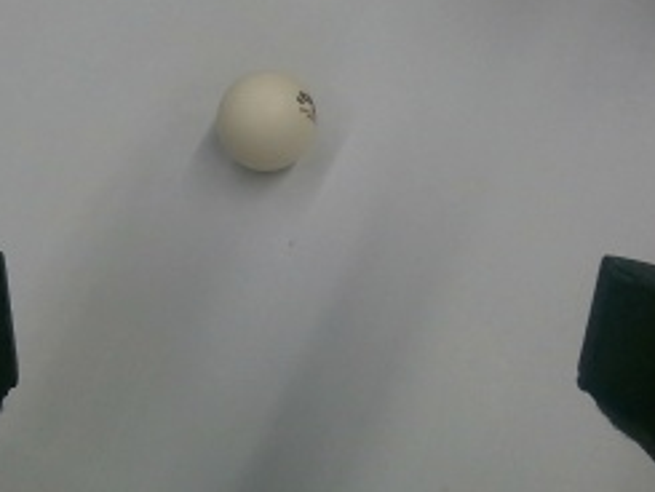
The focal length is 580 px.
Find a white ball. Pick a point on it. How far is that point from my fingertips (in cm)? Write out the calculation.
Where the fingertips would meet: at (295, 274), depth ≈ 11.4 cm
White ball: at (268, 110), depth ≈ 22.5 cm
Ahead = object depth − fingertip depth = 22.5 − 11.4 = 11.1 cm
Right of the fingertips ≈ -0.1 cm
Down from the fingertips ≈ -5.6 cm
Distance = √(ahead² + right² + down²) = √(11.1² + (-0.1)² + (-5.6)²) = 12.4 cm
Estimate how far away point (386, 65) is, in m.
0.27
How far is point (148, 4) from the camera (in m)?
0.31
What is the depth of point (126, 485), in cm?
22.0
